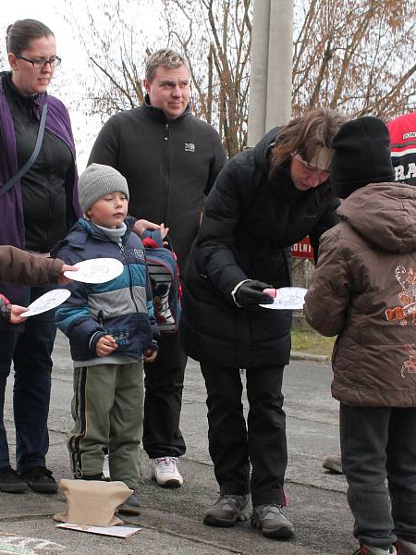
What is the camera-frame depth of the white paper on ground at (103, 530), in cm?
406.6
